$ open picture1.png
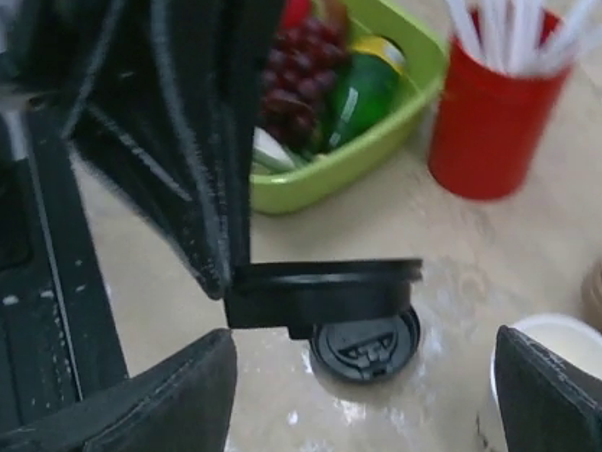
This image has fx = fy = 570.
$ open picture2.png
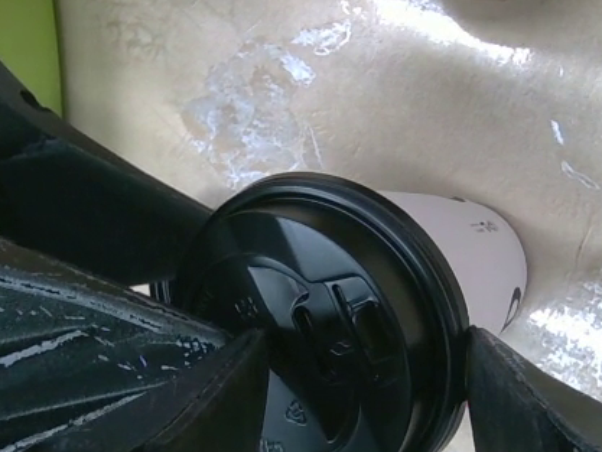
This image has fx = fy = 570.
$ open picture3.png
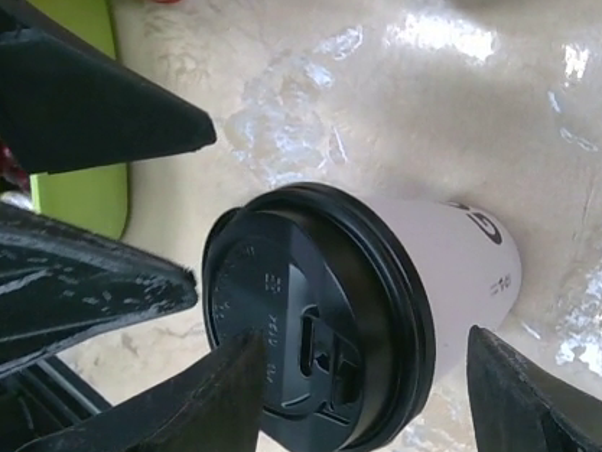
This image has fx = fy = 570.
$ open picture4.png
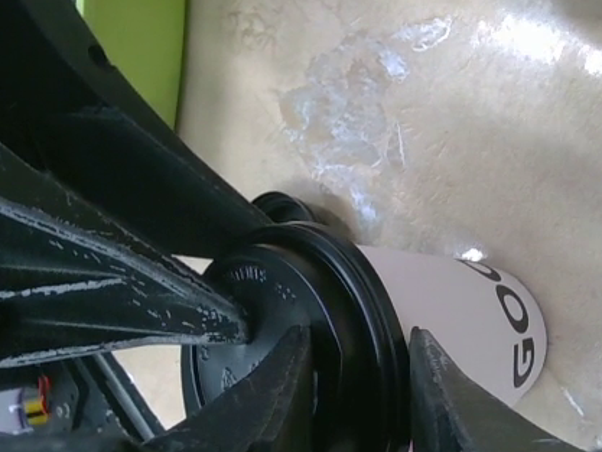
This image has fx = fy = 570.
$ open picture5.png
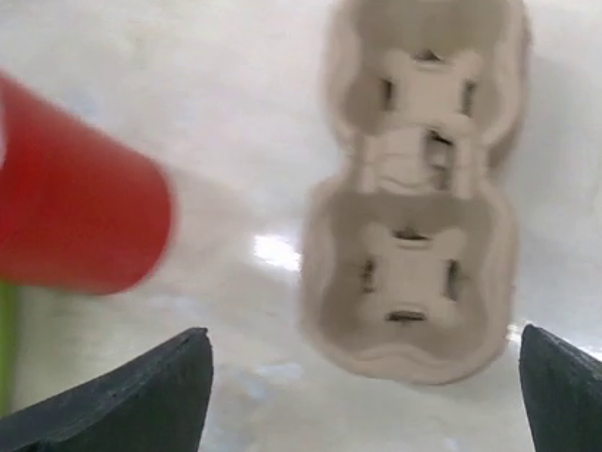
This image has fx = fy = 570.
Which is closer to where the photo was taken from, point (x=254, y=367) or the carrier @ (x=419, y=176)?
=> The nearer one is the carrier @ (x=419, y=176).
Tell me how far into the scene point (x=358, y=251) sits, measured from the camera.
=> Estimated at 305mm.
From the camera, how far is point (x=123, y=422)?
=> Somewhere near 98mm.
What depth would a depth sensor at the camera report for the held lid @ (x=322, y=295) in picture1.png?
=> Somewhere near 201mm.
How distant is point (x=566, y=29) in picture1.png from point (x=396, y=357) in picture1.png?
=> Somewhere around 293mm.
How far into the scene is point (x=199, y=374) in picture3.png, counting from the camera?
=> It's roughly 108mm from the lens.
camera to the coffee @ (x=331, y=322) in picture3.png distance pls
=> The coffee @ (x=331, y=322) in picture3.png sits about 158mm away.
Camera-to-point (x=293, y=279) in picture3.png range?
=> It's about 167mm away.
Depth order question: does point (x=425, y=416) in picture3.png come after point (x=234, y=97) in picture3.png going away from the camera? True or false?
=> false
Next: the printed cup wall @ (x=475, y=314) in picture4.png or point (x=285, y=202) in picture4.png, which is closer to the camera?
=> It looks like the printed cup wall @ (x=475, y=314) in picture4.png is nearer.
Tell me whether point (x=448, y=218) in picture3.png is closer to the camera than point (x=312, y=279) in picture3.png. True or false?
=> false
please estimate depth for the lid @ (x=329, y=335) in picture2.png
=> The lid @ (x=329, y=335) in picture2.png sits about 133mm away.
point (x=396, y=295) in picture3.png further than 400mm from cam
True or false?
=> false
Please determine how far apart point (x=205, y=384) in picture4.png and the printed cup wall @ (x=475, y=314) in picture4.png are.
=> 88mm
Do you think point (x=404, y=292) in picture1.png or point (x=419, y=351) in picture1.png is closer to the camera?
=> That would be point (x=404, y=292) in picture1.png.
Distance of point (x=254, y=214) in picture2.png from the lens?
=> 140mm, roughly.
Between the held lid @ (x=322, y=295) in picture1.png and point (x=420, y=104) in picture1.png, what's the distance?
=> About 365mm apart.
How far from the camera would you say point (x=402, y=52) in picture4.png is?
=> About 269mm from the camera.
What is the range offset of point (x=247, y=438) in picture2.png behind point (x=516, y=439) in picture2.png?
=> Close to 33mm.
